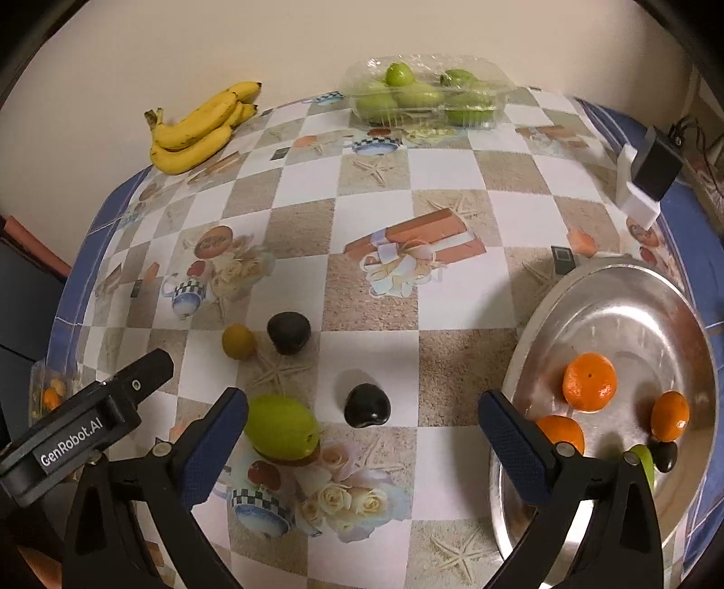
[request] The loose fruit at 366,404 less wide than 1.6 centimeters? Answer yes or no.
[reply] No.
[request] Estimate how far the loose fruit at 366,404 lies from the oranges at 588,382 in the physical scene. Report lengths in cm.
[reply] Just about 13.1 centimeters.
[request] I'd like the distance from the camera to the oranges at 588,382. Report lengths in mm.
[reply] I'd estimate 114 millimeters.
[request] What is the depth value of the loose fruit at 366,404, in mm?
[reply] It's about 148 millimeters away.
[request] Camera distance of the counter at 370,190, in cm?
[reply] The depth is 22.8 centimeters.
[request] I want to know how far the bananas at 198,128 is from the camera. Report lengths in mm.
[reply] The camera is 292 millimeters from the bananas at 198,128.
